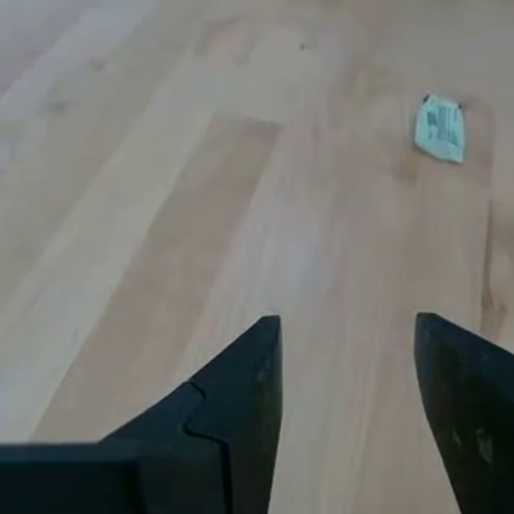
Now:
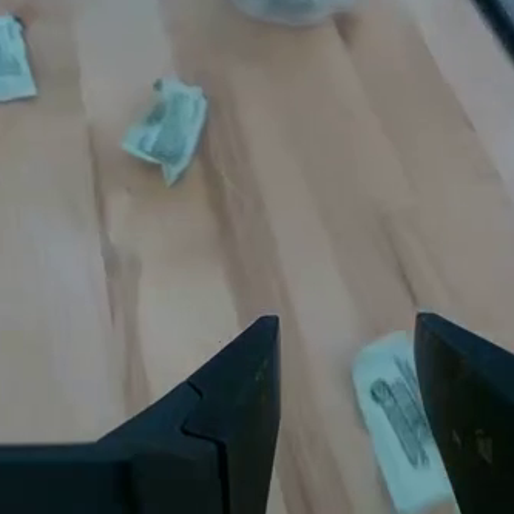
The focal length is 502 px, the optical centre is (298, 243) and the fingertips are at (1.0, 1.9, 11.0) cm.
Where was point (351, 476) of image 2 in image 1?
out of view
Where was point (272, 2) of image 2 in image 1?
out of view
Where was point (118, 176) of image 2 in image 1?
[505, 244]
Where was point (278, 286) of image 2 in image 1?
out of view
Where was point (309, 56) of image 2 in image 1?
out of view
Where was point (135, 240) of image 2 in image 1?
[506, 293]
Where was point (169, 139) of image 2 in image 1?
out of view
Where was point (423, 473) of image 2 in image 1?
out of view
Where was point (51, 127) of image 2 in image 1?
[465, 189]
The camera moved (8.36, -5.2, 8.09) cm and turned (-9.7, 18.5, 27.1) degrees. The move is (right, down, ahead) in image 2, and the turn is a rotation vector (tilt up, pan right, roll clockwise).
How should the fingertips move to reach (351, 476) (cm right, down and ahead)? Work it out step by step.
In image 1: out of view, so can't triangulate
Estimated depth ~ 17.7 cm
Right of the camera = (x - centre x) * depth / focal length = (351 - 298) * 17.7 / 502 = 1.9 cm
Down from the camera = (y - centre y) * depth / focal length = (476 - 243) * 17.7 / 502 = 8.2 cm
Offset = (right, down, depth) - fingertips = (1.9, 8.2, 17.7) - (1.0, 1.9, 11.0) = (0.9, 6.3, 6.7) cm
Would closing now pinch that exact spot? no
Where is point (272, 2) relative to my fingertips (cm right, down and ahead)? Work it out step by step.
In image 1: out of view, so can't triangulate
Estimated depth ~ 27.0 cm
Right of the camera = (x - centre x) * depth / focal length = (272 - 298) * 27.0 / 502 = -1.4 cm
Down from the camera = (y - centre y) * depth / focal length = (2 - 243) * 27.0 / 502 = -13.0 cm
Offset = (right, down, depth) - fingertips = (-1.4, -13.0, 27.0) - (1.0, 1.9, 11.0) = (-2.4, -14.9, 16.0) cm
Would closing now pinch that exact spot? no
